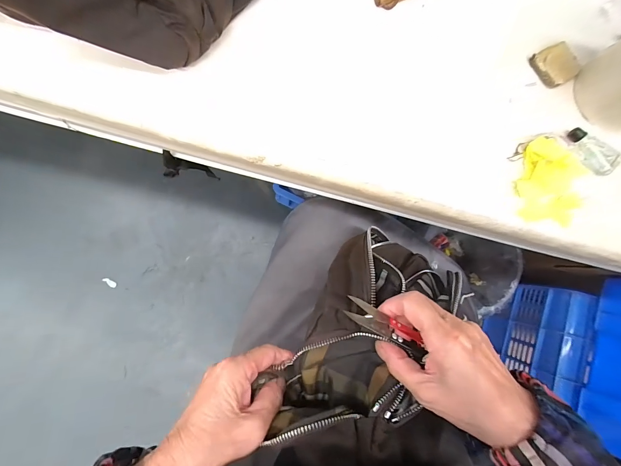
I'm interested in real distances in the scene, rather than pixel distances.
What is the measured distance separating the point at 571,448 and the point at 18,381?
1.203 m

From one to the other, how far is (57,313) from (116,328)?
0.184m

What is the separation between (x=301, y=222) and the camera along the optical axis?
0.388 metres

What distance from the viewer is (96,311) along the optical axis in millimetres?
862

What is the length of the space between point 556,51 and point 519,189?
0.139m

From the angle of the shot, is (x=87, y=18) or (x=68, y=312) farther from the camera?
(x=68, y=312)

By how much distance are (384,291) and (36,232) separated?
1080mm

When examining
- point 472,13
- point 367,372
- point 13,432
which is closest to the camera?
point 367,372

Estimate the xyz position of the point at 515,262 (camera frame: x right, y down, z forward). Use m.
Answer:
(0.467, 0.068, 0.700)

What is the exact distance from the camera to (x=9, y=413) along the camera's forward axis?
0.846m

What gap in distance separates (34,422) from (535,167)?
4.122ft

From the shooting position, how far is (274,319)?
1.195 ft

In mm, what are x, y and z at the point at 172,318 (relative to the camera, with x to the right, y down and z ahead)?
(-402, 250, 893)

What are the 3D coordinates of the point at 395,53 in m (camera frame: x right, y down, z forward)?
(0.081, -0.172, 0.293)

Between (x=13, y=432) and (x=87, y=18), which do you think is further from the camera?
(x=13, y=432)

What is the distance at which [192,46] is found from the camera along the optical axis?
0.793 feet

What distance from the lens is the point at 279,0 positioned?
27.8 cm

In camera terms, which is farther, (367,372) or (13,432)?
(13,432)

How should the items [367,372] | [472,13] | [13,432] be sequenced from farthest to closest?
[13,432] → [472,13] → [367,372]

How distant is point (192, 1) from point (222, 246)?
0.731m

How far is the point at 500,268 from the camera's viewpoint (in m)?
0.739

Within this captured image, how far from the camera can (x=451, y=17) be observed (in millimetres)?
294

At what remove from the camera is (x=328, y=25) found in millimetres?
289
